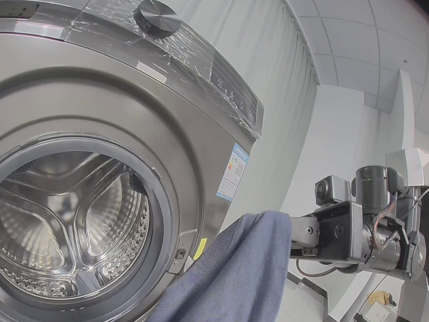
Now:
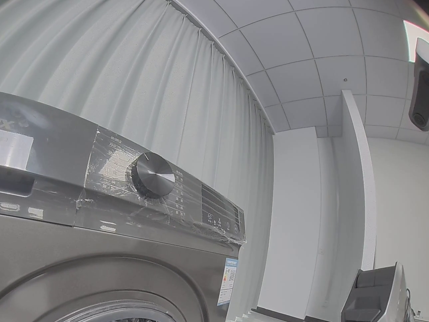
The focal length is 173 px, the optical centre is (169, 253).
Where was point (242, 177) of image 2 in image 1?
[274, 112]
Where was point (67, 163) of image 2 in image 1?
out of view
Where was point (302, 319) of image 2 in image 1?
[300, 279]
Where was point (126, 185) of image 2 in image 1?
[126, 18]
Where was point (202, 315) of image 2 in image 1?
[197, 194]
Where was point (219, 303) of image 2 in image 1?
[219, 194]
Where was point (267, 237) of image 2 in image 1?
[287, 186]
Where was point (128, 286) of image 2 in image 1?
[112, 118]
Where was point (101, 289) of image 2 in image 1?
[79, 112]
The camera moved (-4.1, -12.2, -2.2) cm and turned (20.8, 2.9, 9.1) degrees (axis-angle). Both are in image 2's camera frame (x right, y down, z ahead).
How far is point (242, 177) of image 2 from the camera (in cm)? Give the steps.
In image 1: (274, 112)
Lens distortion: too large to triangulate
Depth by eye ≈ 149.9 cm
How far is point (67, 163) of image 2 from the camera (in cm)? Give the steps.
In image 1: out of view, so can't triangulate
Depth by eye ≈ 14.0 cm
